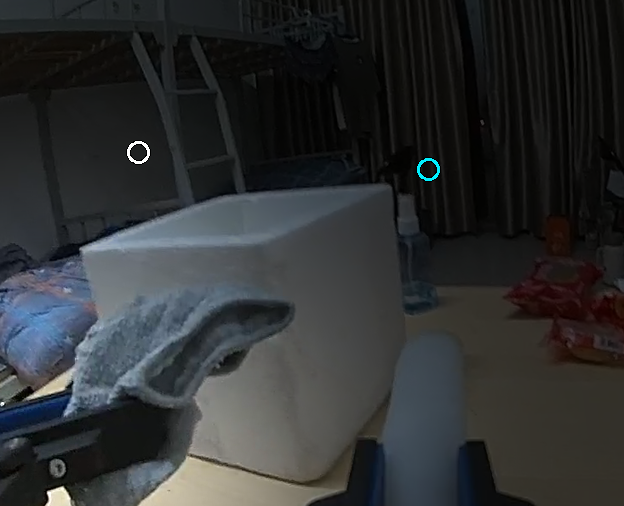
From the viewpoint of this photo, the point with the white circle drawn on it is 3.12 metres away.
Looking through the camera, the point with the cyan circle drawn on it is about 3.73 metres away.
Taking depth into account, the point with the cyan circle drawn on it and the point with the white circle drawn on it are 2.02 metres apart.
